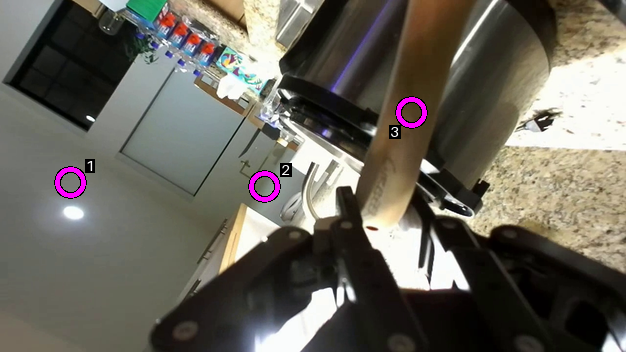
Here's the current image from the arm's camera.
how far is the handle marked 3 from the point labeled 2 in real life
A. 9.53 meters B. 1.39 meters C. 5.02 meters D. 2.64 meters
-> C.
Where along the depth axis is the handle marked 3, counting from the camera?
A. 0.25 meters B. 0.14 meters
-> B.
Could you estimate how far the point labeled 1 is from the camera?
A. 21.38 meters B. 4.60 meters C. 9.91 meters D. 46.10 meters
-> B.
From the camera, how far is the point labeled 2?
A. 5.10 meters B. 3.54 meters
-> A.
